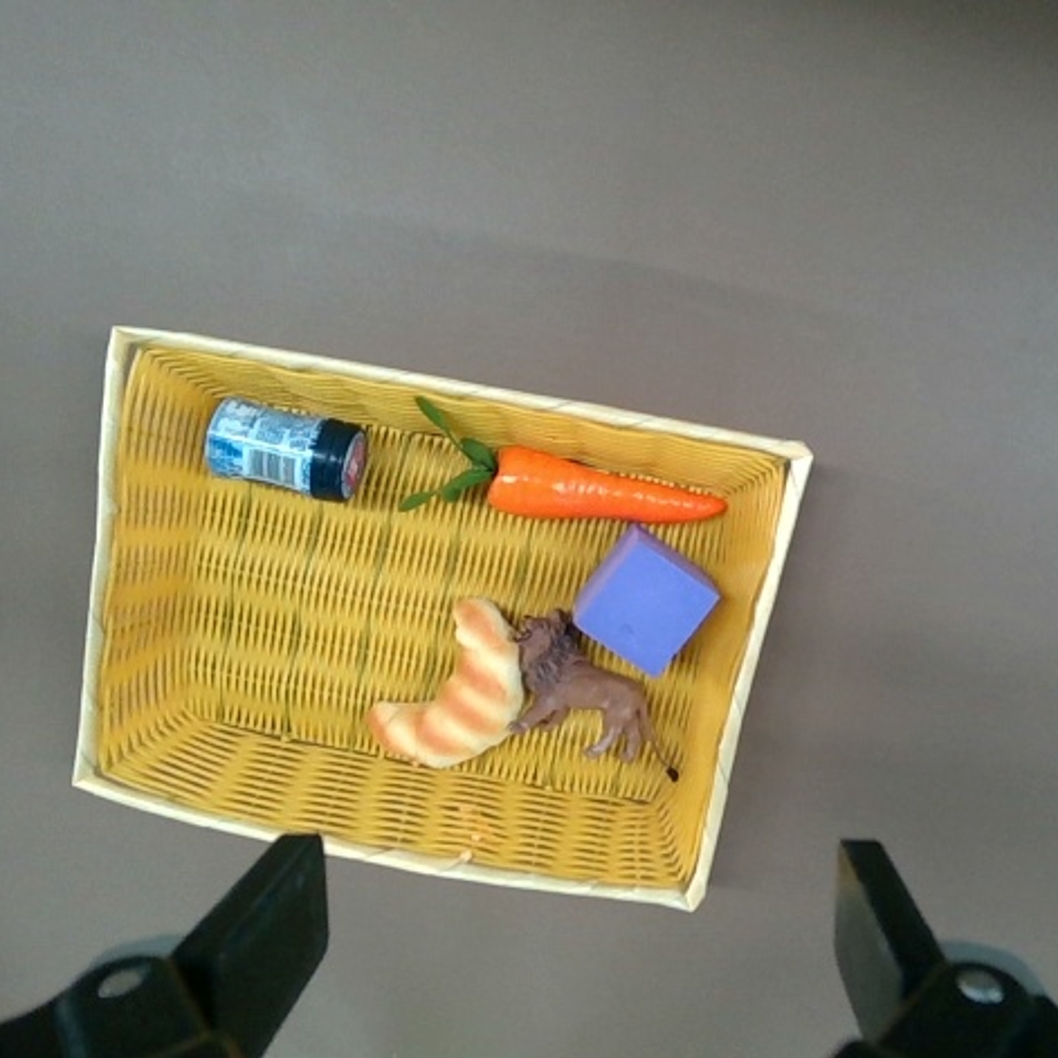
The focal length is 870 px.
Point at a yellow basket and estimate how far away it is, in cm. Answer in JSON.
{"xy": [254, 612], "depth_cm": 56.1}
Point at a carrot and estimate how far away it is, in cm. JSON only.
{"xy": [540, 484], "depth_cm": 51.9}
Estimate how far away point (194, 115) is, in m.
0.518
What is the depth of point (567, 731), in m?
0.568
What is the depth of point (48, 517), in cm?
55.4
